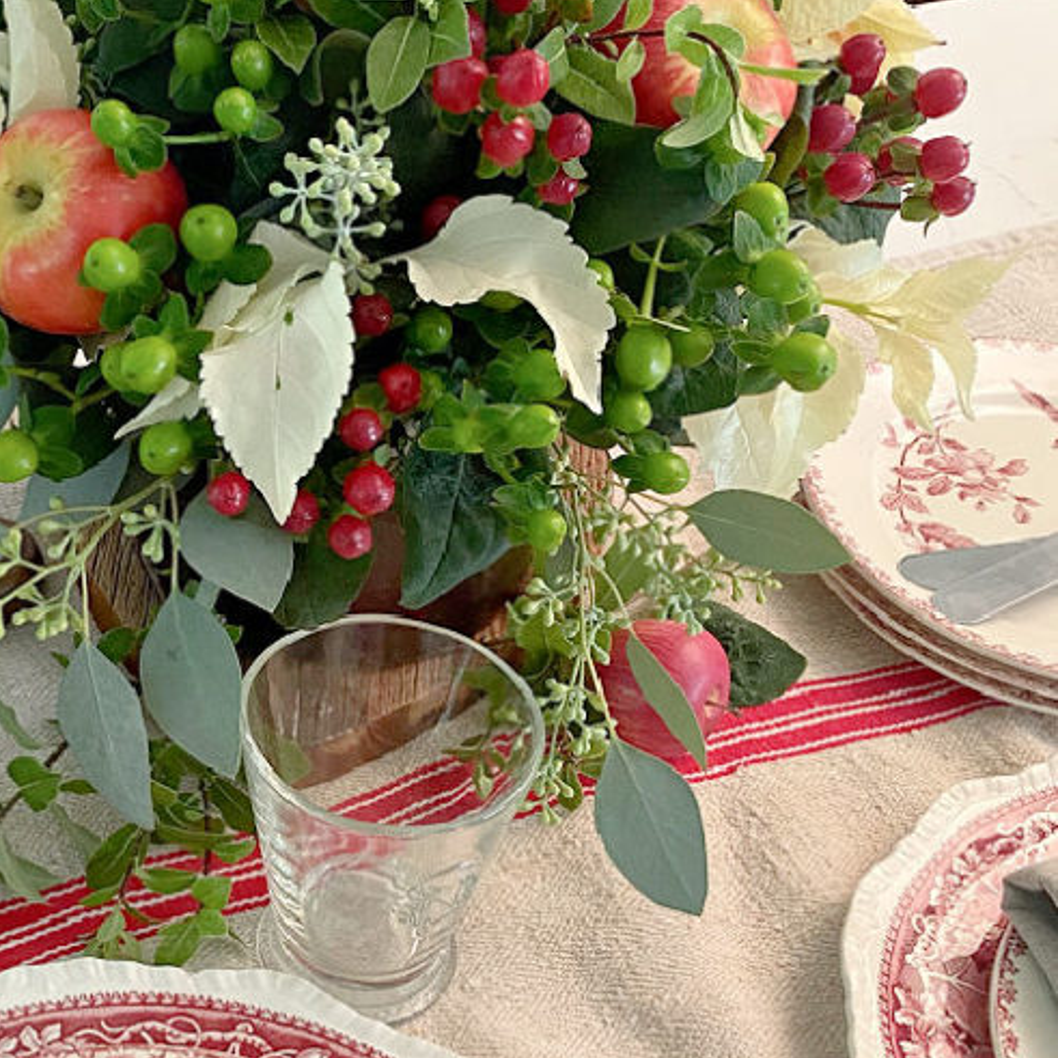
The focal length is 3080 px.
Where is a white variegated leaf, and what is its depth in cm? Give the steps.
Location: (281, 378)
Edge pixels: (259, 494), (313, 251)
Size in pixels = sqrt((313 - 259)^2 + (494 - 251)^2) = 249 px
Actual size: about 6.4 cm
Depth = focal length * actual size / size in pixels = 3080 * 6.4 / 249 = 79.2 cm
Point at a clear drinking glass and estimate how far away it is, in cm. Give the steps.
Location: (382, 796)
Edge pixels: (360, 1009), (399, 617)
Size in pixels = sqrt((399 - 360)^2 + (1009 - 617)^2) = 394 px
Actual size: about 11.6 cm
Depth = focal length * actual size / size in pixels = 3080 * 11.6 / 394 = 90.7 cm
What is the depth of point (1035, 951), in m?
0.892
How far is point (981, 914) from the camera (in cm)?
93.5
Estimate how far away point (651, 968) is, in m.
0.923
